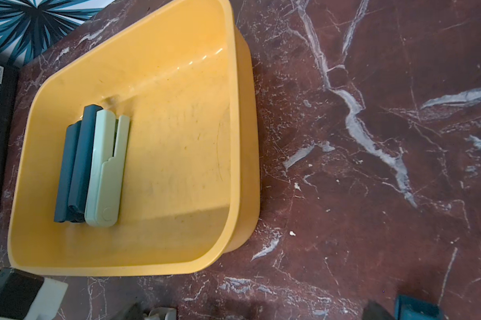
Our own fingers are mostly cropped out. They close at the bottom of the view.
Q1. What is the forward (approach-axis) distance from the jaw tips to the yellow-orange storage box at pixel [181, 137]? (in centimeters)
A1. Roughly 24.4 centimeters ahead of the tips.

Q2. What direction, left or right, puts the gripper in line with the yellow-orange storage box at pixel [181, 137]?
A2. Should be left.

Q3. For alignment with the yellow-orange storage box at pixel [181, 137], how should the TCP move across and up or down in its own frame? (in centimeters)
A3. Shift 8.7 centimeters left and 3.1 centimeters down.

